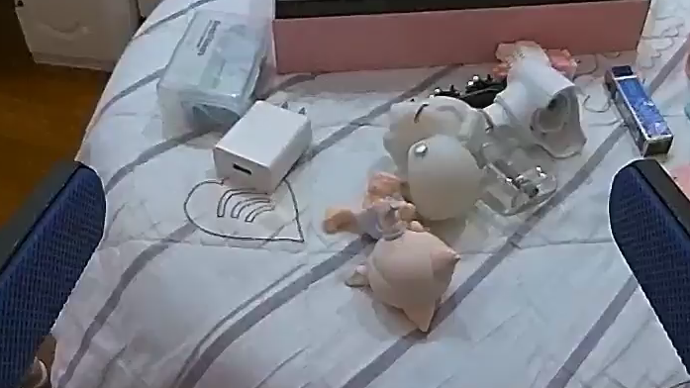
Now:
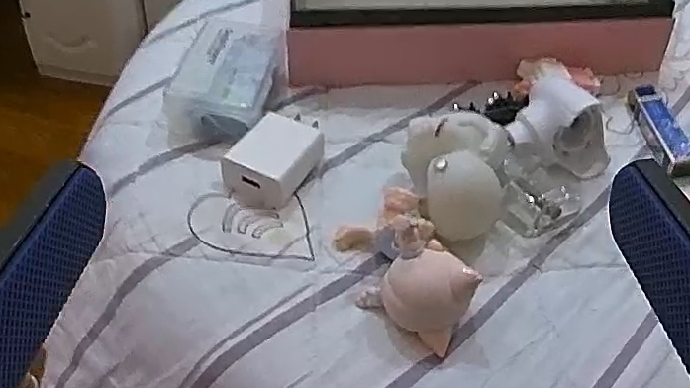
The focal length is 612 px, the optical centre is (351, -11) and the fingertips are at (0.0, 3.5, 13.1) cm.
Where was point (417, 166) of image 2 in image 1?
[399, 150]
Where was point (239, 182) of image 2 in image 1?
[231, 170]
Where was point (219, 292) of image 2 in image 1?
[216, 275]
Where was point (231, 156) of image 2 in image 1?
[222, 145]
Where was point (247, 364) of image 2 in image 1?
[245, 342]
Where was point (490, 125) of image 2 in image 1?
[468, 109]
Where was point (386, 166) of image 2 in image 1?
[371, 150]
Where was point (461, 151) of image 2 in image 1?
[440, 136]
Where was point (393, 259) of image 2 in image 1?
[377, 240]
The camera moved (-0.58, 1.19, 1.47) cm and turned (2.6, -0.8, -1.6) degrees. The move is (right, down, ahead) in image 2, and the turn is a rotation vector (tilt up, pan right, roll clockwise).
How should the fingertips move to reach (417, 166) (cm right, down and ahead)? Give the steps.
Same point in image 1: (399, 150)
Lens distortion: too large to triangulate
Depth ≈ 31.1 cm
Right of the camera ≈ 3.5 cm
Down from the camera ≈ 9.3 cm
Offset = (right, down, depth) − fingertips = (3.5, 9.3, 31.1) − (0.0, 3.5, 13.1) = (3.5, 5.8, 18.0) cm
Is that point where the fingertips would close? no
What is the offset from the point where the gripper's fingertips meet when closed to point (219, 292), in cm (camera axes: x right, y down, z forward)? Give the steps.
Same point in image 1: (216, 275)
Lens distortion: too large to triangulate
Depth ≈ 26.1 cm
Right of the camera ≈ -6.3 cm
Down from the camera ≈ 14.4 cm
Offset = (right, down, depth) − fingertips = (-6.3, 14.4, 26.1) − (0.0, 3.5, 13.1) = (-6.3, 10.9, 13.0) cm
Is that point where the fingertips would close? no
